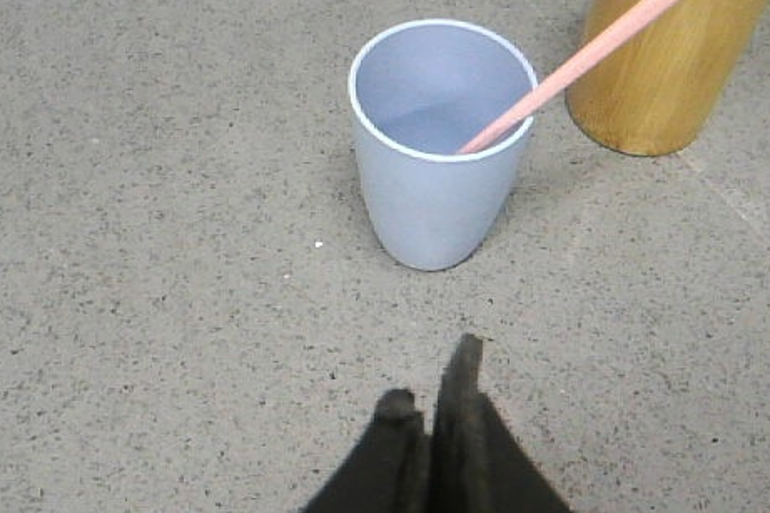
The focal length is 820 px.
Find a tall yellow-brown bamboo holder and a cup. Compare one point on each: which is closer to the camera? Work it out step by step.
Tall yellow-brown bamboo holder: at (648, 99), depth ≈ 42.6 cm
Cup: at (433, 79), depth ≈ 37.7 cm
Compare the depths: 37.7 < 42.6
Answer: cup
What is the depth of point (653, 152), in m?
0.459
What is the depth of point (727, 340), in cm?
40.5
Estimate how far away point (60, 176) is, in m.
0.427
